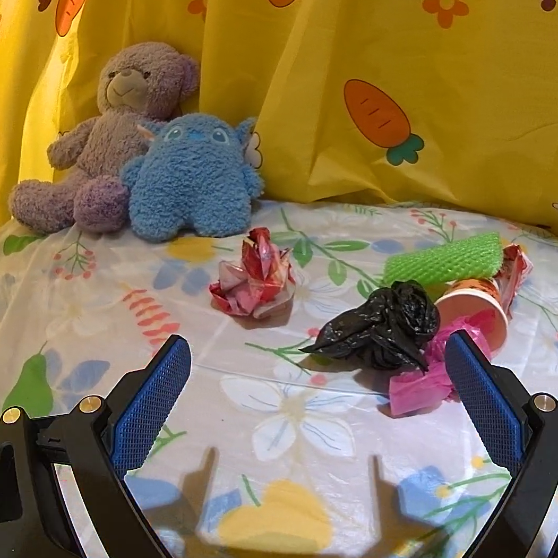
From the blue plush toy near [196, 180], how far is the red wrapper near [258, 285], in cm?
Just about 20.0 centimeters.
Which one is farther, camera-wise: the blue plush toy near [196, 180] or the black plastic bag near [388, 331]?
The blue plush toy.
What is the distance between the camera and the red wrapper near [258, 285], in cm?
Close to 26.0 centimeters.
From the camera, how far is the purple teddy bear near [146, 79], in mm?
The camera is 421 millimeters from the purple teddy bear near [146, 79].
